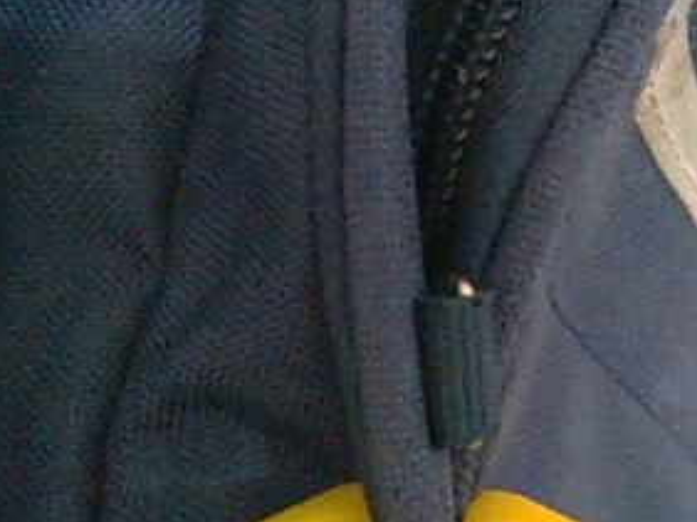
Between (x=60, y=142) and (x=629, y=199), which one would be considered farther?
(x=629, y=199)

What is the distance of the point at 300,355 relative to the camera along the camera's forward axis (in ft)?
0.315

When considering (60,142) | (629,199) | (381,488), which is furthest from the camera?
(629,199)

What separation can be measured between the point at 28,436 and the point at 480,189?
2.16 inches

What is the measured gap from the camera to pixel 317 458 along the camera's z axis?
0.100 metres

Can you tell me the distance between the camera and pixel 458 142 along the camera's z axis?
0.081m

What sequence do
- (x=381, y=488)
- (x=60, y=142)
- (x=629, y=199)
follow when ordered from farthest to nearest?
(x=629, y=199) → (x=60, y=142) → (x=381, y=488)

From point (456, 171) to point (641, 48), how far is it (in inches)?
0.72

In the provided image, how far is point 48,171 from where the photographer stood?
0.097 metres

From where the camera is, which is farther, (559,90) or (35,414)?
(35,414)

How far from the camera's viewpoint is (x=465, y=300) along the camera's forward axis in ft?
0.245

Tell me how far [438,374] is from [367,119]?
0.020m

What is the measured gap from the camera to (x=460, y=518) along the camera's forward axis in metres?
0.081

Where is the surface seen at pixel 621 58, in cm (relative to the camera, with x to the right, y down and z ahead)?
(2.2, -1.7, 7.7)

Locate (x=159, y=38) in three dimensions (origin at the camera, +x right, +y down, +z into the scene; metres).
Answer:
(-0.018, -0.021, 0.094)

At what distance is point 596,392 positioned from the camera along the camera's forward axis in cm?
13.2

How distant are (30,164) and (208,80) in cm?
1.9

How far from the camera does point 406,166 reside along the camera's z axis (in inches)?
2.88

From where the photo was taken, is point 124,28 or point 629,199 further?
point 629,199

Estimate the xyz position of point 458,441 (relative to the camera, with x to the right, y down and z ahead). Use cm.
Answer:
(0.9, 1.4, 7.4)

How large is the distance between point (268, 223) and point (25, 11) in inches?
1.16

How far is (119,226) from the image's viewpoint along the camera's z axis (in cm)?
10.0
